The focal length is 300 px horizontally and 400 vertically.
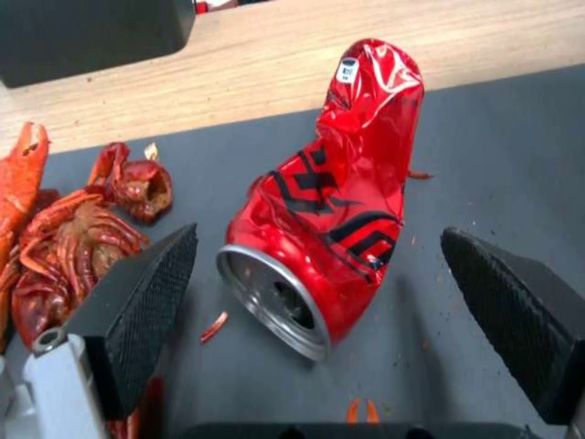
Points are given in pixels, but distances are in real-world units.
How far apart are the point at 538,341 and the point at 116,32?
412 mm

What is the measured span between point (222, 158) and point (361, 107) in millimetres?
114

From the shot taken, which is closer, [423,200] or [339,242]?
[339,242]

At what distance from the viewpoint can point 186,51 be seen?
34.8 cm

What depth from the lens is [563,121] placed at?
20.2 centimetres

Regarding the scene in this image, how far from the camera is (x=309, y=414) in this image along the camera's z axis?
12.2cm

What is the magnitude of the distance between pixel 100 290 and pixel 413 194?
16.5 centimetres

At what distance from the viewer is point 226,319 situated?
15.1 cm

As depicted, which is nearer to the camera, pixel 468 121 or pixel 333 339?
pixel 333 339

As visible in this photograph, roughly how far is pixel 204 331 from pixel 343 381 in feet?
0.232

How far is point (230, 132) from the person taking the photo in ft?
0.786

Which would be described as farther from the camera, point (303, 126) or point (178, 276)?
point (303, 126)

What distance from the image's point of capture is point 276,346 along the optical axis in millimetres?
140

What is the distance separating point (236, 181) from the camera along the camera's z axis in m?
0.206

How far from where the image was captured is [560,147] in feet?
0.619

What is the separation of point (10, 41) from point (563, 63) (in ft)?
1.787

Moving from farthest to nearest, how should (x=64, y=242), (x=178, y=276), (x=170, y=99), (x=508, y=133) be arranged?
(x=170, y=99) → (x=508, y=133) → (x=64, y=242) → (x=178, y=276)

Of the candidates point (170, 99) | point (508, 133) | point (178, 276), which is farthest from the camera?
point (170, 99)

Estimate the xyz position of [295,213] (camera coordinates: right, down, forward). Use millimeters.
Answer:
(0, -2, 111)

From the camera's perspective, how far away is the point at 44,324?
0.446 ft

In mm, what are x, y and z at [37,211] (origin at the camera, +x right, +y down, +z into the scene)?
(-146, -4, 164)

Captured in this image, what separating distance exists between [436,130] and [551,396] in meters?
0.168

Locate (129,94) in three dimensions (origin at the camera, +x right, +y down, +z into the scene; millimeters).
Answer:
(-172, -98, 302)
